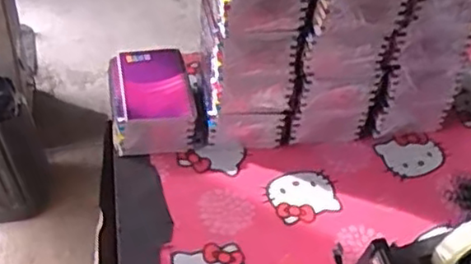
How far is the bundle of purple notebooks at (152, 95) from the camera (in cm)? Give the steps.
Endpoints: (152, 49), (152, 154)
True span ≈ 13.0 cm
Apparent span = 154 - 49 = 105 px
Focal length ≈ 650 px
Depth = focal length · true span / apparent span = 650 · 13.0 / 105 = 80.5 cm
